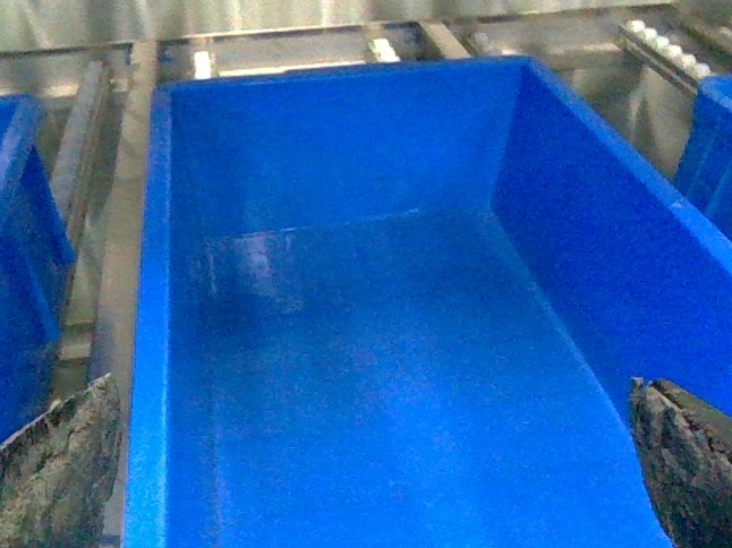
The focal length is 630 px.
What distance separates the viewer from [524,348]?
1.843ft

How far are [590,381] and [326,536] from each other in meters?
0.251

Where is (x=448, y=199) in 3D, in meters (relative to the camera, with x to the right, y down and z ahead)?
(0.090, -0.083, 0.706)

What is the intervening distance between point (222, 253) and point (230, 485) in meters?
0.274

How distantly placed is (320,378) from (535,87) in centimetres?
34.3

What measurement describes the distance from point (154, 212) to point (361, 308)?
23.1cm

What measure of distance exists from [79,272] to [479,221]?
1.443 feet

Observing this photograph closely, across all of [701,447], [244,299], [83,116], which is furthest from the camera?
[83,116]

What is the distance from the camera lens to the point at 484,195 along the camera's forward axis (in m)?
0.711

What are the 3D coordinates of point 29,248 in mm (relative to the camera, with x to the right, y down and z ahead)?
(-278, -21, 500)

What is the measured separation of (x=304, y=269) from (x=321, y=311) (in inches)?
2.55

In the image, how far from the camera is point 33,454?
0.263 feet

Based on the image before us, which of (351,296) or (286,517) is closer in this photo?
(286,517)

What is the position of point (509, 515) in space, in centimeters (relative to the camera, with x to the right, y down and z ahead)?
(9.8, 16.6, 44.2)

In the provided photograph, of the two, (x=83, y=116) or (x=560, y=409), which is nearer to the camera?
(x=560, y=409)

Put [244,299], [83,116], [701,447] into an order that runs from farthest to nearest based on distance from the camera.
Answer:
[83,116] > [244,299] > [701,447]

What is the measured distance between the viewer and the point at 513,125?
66.2 centimetres

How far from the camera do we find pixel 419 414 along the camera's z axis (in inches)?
19.87

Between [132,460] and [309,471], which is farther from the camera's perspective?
[309,471]

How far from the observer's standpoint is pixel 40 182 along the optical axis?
1.823 ft

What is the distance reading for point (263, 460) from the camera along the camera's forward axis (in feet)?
1.540

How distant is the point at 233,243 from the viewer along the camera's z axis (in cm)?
66.9

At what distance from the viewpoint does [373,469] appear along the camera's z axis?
0.464 metres
